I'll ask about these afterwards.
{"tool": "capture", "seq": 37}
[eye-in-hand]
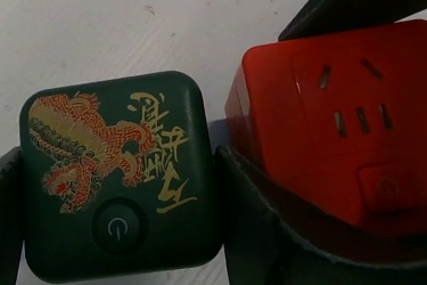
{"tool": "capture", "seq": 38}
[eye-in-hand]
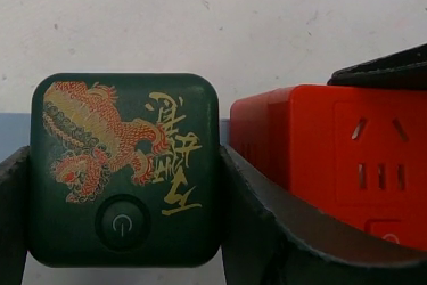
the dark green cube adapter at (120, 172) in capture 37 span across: 53 millimetres
